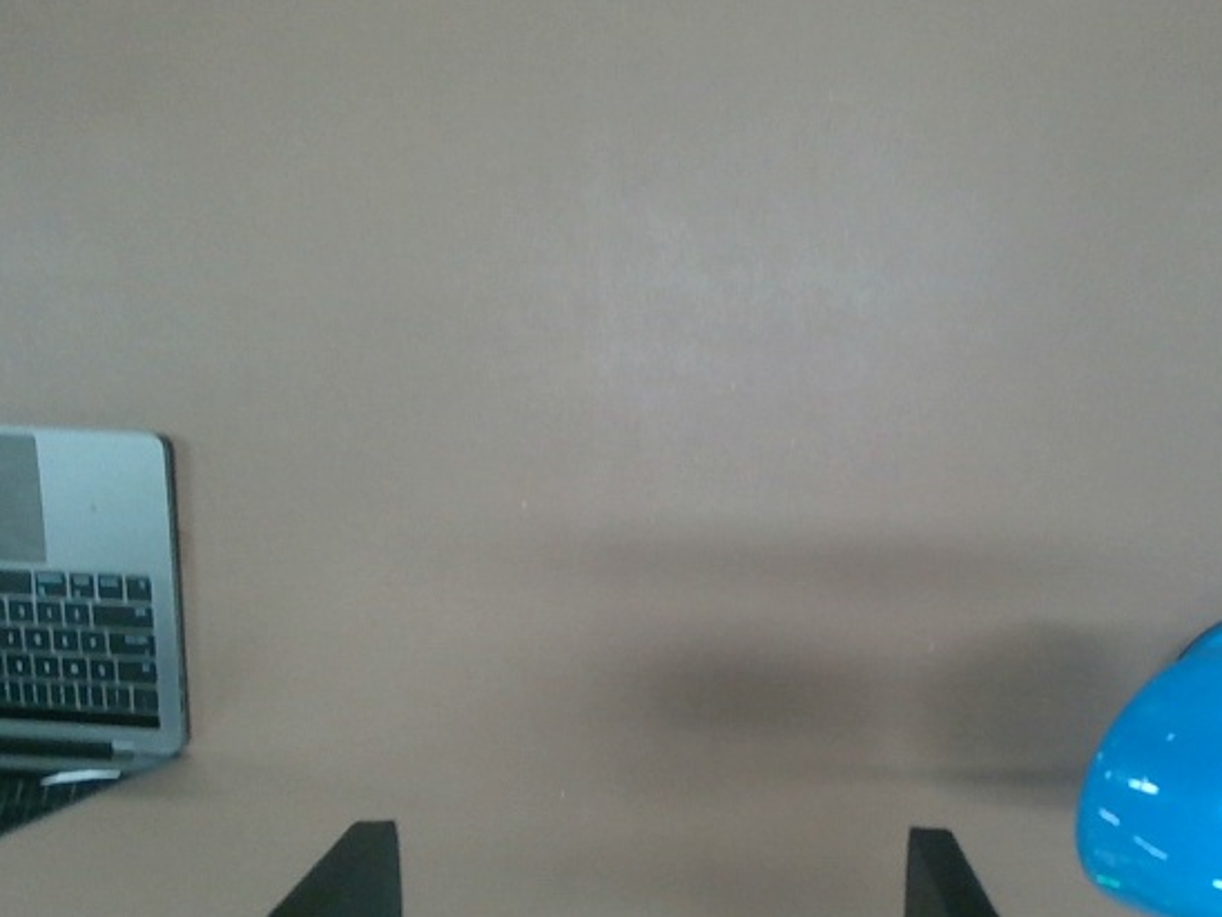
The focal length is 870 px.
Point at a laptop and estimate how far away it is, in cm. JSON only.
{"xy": [92, 607], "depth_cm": 55.5}
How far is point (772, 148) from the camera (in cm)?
50.1
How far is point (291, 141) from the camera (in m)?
0.515
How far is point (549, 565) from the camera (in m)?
0.543
